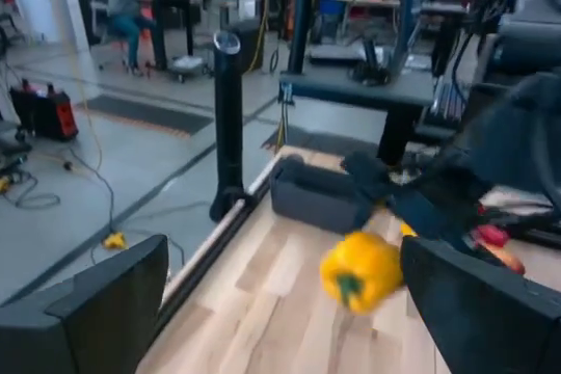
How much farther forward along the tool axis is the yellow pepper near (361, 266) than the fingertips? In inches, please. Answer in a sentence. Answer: Along the gripper's pointing direction, the yellow pepper near (361, 266) lies ahead of the fingertips by 7.6 in.
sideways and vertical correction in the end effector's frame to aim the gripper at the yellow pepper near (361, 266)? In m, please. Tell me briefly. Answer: Shift 0.093 m to the right and 0.130 m down.
